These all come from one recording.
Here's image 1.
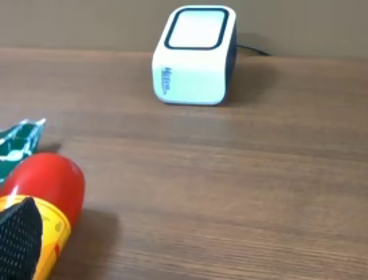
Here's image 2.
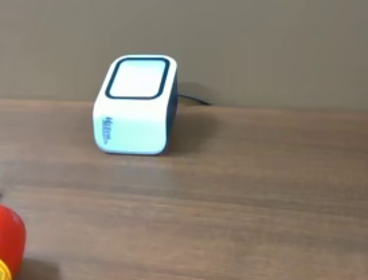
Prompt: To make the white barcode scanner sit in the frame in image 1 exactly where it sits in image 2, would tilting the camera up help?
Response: yes

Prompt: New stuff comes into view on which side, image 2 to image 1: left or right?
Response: left

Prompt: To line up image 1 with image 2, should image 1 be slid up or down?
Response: down

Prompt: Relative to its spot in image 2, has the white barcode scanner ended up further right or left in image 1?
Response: right

